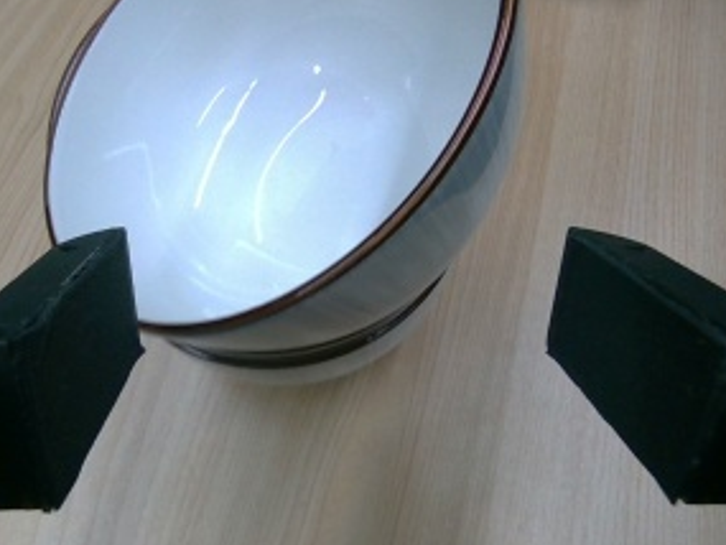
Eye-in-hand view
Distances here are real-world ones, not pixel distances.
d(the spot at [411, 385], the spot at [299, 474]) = 0.051 m
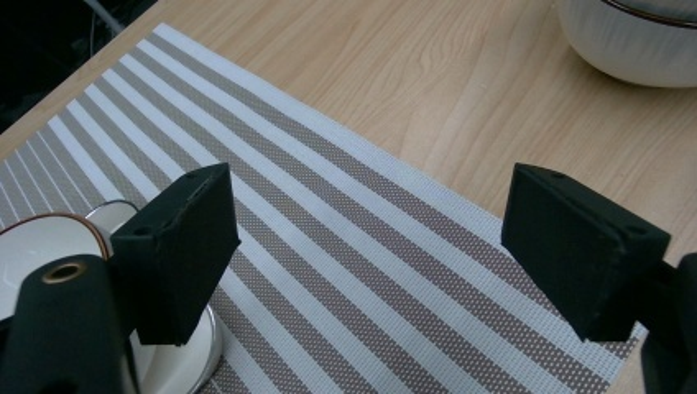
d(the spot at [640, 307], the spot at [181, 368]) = 0.201 m
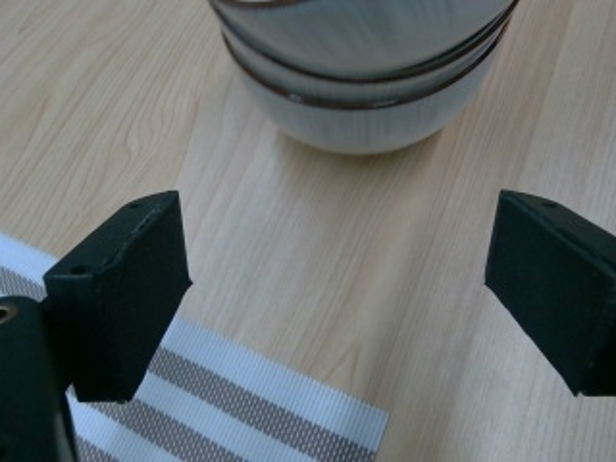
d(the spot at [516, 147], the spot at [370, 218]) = 0.078 m
